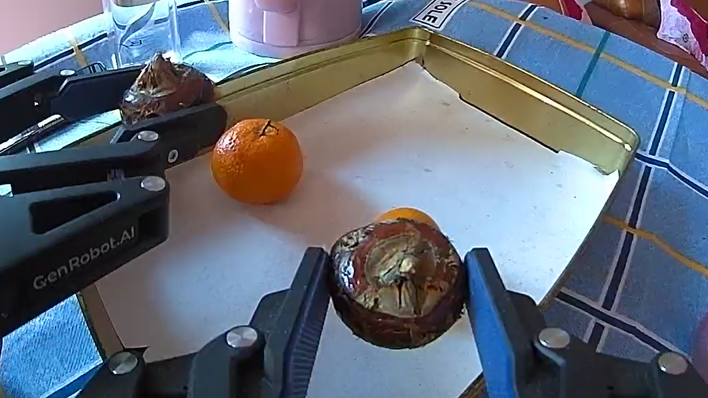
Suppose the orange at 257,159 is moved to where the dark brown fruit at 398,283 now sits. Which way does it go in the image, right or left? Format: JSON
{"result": "right"}
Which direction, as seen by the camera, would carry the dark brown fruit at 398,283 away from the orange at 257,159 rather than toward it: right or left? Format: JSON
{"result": "right"}
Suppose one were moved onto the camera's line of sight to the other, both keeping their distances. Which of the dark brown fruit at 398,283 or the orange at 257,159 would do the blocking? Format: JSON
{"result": "the dark brown fruit"}
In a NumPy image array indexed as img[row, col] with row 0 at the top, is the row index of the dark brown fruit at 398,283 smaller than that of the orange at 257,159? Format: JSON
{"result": "no"}
